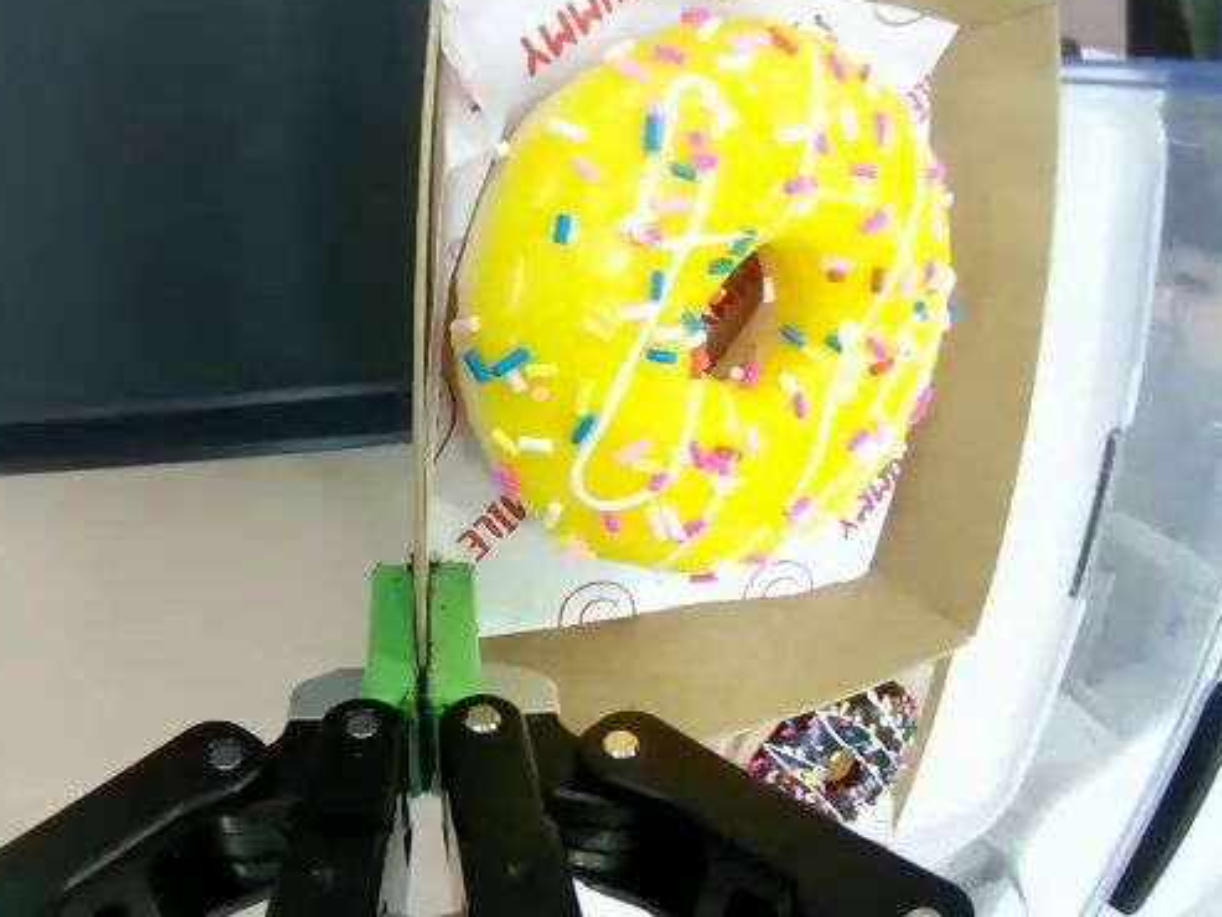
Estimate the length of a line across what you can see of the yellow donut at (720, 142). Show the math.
Actual size ≈ 8.7 cm
Edges: (633, 561), (776, 22)
Apparent size = √((776 − 633)² + (561 − 22)²) = 558 px
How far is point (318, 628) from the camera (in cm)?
30.9
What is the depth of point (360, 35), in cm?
26.2
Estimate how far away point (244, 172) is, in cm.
26.5
